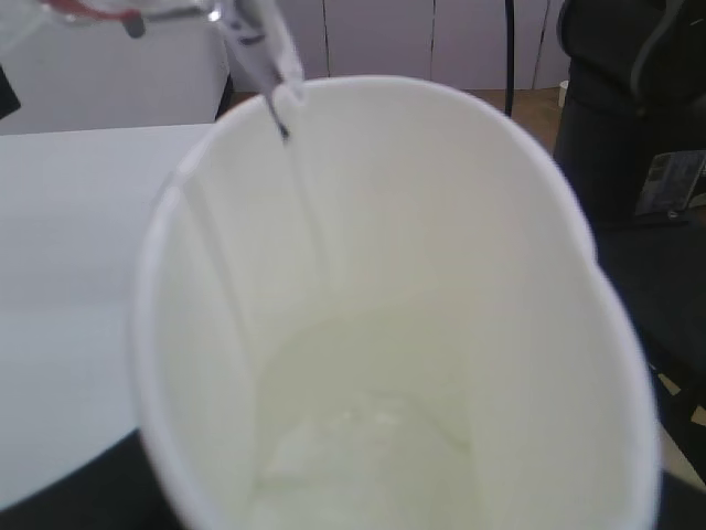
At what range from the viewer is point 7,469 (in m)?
0.30

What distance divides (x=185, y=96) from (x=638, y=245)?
1567mm

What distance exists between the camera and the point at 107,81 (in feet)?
3.85

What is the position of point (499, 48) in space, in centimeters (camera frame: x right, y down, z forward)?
(60.7, -82.5, 226.8)

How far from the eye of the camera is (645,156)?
1.236ft

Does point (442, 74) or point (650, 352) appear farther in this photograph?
point (442, 74)

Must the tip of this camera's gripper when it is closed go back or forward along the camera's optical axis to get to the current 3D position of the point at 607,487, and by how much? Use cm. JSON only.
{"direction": "back", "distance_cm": 5.1}

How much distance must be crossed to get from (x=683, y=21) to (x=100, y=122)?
1.11 meters

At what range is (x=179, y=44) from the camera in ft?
5.39

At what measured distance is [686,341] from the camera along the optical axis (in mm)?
339

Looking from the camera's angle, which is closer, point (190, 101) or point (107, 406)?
point (107, 406)

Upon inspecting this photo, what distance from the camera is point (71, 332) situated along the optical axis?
36.8 cm

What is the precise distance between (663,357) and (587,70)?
0.19 metres

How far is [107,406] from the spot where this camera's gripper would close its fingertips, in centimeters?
25.8

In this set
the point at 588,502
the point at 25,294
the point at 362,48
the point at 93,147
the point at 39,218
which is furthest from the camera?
the point at 362,48

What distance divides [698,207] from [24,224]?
548mm

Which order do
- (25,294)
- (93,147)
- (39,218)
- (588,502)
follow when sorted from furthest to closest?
(93,147) → (39,218) → (25,294) → (588,502)

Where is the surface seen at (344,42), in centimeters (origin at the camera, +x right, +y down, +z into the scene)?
(-3.4, -83.1, 221.7)

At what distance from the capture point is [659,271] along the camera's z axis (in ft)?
1.26

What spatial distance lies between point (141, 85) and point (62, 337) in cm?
114.0

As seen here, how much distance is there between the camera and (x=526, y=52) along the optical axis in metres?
2.34

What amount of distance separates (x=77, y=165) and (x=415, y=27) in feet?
6.29

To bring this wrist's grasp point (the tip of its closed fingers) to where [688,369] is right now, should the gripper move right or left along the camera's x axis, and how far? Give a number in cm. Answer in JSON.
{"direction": "right", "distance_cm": 19.7}

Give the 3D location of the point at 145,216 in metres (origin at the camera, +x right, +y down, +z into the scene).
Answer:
(-0.174, -0.025, 0.456)

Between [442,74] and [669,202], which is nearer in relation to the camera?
[669,202]

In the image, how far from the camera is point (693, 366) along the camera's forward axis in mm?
325

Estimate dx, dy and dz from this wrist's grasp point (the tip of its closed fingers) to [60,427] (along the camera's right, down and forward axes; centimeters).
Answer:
(-17.1, 6.9, 19.5)
